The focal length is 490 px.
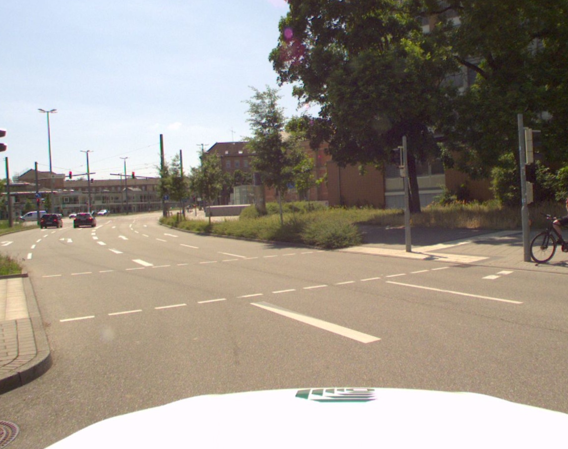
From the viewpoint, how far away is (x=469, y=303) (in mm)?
7175

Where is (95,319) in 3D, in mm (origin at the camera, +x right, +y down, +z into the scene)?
(-2686, 1343, 7338)

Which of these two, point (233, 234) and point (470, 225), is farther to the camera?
point (233, 234)

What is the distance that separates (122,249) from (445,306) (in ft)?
55.8

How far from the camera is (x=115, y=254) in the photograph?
62.2 ft

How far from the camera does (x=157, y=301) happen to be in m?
8.67

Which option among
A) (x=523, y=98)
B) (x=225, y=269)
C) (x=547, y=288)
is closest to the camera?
(x=547, y=288)

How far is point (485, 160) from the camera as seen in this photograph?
19810mm

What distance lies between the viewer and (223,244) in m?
22.2

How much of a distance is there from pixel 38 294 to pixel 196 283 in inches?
116

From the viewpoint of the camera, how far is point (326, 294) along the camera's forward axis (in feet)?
28.0

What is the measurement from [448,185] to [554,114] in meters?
16.6

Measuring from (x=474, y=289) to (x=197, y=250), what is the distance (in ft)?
42.7

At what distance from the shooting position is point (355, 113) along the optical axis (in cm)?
2020

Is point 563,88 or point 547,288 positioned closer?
point 547,288

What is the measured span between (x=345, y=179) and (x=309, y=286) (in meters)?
35.2

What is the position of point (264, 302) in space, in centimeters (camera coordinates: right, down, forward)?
(-30, 123, 799)

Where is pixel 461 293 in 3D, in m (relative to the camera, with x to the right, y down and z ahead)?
(3.02, 1.15, 8.08)

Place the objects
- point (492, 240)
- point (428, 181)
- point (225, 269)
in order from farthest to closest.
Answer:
point (428, 181)
point (492, 240)
point (225, 269)

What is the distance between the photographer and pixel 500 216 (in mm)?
20024

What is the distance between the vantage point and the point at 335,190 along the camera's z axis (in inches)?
1761

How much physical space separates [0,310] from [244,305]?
3891 millimetres

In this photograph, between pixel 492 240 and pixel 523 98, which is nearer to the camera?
pixel 492 240
